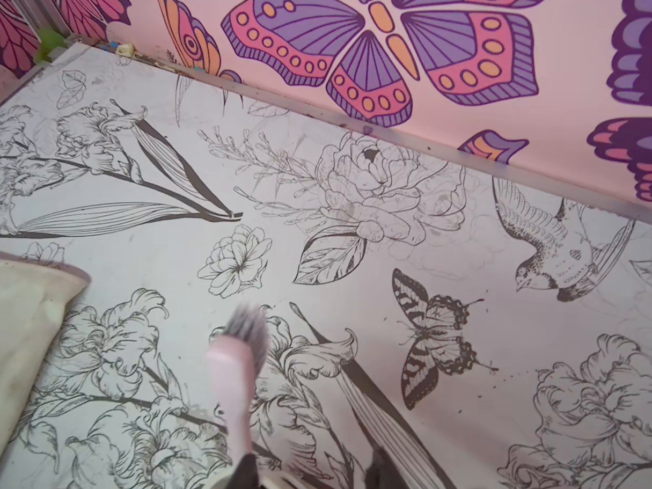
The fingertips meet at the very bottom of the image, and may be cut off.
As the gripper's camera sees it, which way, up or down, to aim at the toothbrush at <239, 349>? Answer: up
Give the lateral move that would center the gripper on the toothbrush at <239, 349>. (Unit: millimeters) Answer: left 17 mm
